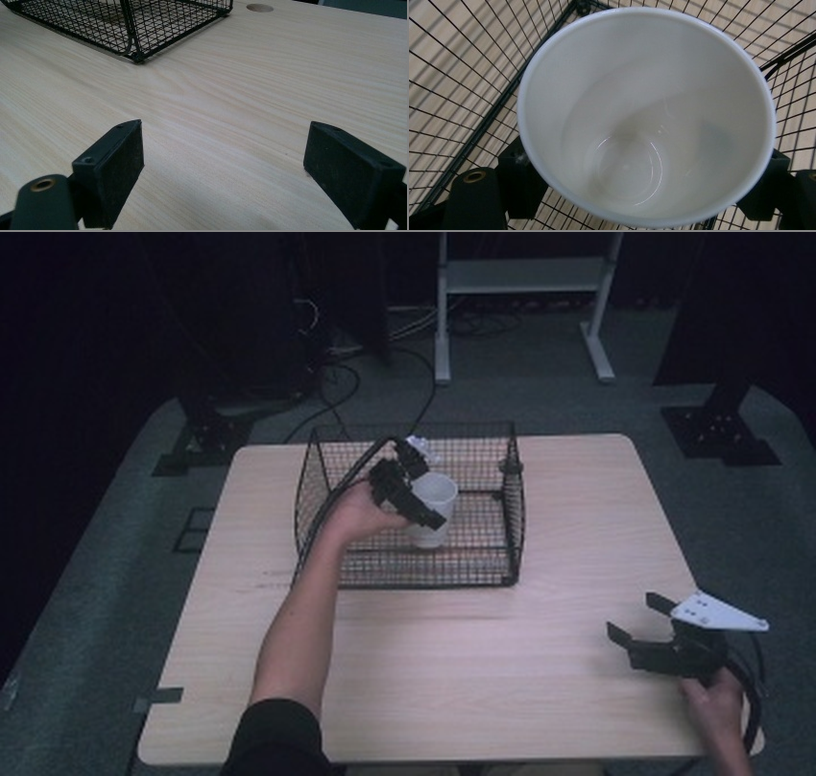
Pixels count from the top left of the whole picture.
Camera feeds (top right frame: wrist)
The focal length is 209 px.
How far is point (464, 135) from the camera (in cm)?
17.9
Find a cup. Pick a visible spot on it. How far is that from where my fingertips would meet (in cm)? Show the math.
Where the fingertips would meet: at (630, 128), depth ≈ 11.4 cm
Cup: at (646, 115), depth ≈ 10.0 cm
Ahead = object depth - fingertip depth = 10.0 - 11.4 = -1.4 cm
Right of the fingertips ≈ 0.7 cm
Down from the fingertips ≈ -0.7 cm
Straight-line distance = √(ahead² + right² + down²) = √((-1.4)² + 0.7² + (-0.7)²) = 1.7 cm
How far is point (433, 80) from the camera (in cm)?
19.3
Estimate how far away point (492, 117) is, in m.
0.182
